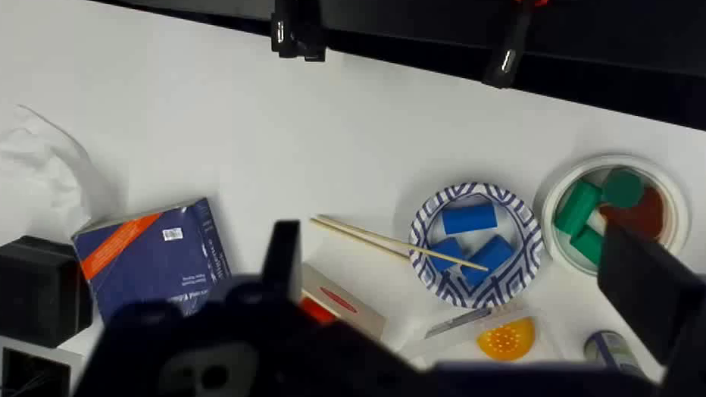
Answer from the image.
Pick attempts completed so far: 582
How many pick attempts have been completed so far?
582 pick attempts
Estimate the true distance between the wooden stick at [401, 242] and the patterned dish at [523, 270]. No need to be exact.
14 cm
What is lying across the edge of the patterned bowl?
a pair of chopsticks
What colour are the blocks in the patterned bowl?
The blocks in the patterned bowl are blue.
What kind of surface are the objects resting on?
They are resting on a plain white surface.
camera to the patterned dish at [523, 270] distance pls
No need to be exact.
65 cm
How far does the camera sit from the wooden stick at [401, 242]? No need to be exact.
69 cm
